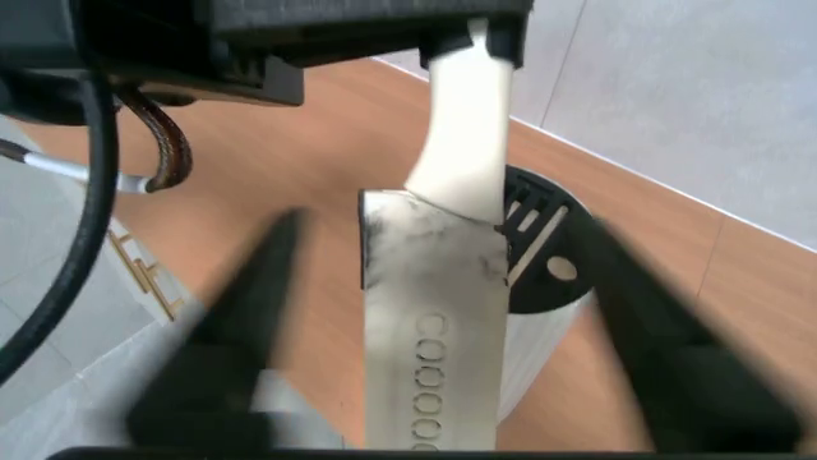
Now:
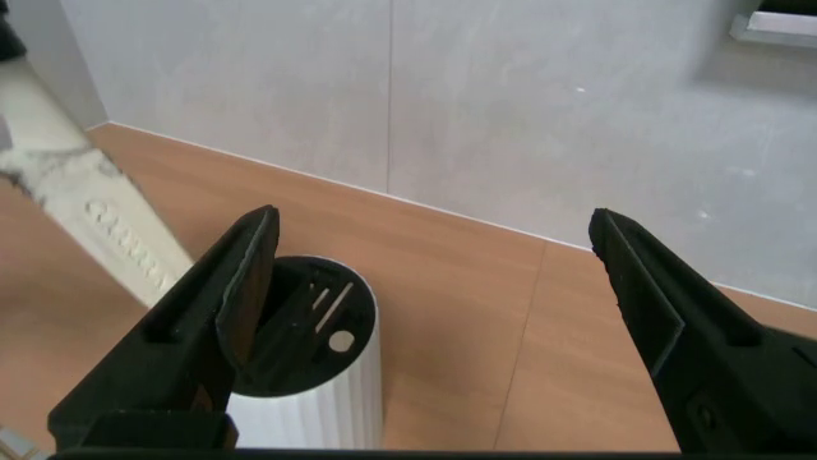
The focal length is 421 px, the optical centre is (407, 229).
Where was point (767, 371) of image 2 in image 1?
on the gripper
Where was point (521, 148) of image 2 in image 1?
[737, 96]
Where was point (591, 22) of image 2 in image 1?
out of view
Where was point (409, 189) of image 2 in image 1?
[567, 127]
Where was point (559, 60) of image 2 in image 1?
out of view
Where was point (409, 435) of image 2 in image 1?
[556, 386]
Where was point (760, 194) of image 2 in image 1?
out of view
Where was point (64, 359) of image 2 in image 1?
[217, 229]
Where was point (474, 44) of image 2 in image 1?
out of view
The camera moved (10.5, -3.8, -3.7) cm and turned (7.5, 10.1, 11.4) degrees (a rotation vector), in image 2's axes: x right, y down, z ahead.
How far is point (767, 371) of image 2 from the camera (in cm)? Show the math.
Match in image 1: it moves with the camera, so can't triangulate
Estimated depth ≈ 7.1 cm
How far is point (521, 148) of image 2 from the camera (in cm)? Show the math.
Match in image 1: (737, 96)
Lens distortion: small
With the camera's turn undone = (737, 96) rotated by (-7.5, -10.1, -11.4) degrees = (600, 118)
Parallax in x = 600 − 521 = 79 px
Pixels from centre = 600 − 407 = 193 px
Depth = (focal length × move right − pixels from centre × move ahead) ÷ parallax = (421 × 10.5 − 193 × (-3.7)) ÷ 79 = (4420.5 − (-714.1)) ÷ 79 = 5134.6 ÷ 79 = 65.0 cm
